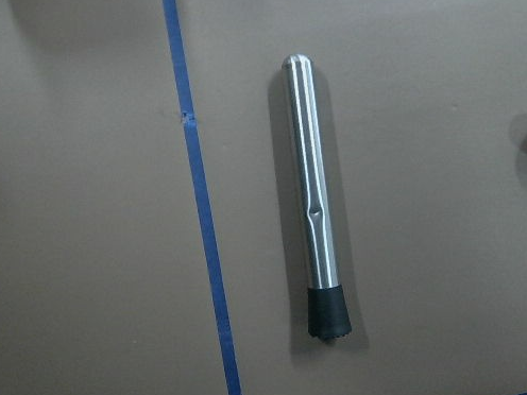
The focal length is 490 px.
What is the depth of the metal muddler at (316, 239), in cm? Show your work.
Physical span ≈ 20.8 cm
Edge pixels: (290, 56), (331, 339)
Span in pixels = √((331 - 290)² + (339 - 56)²) = 286 px
Distance from the camera = focal length · physical span / span in pixels = 490 · 20.8 / 286 = 35.6 cm
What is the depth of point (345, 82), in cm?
38.4
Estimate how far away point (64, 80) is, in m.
0.369
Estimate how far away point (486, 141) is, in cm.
39.1
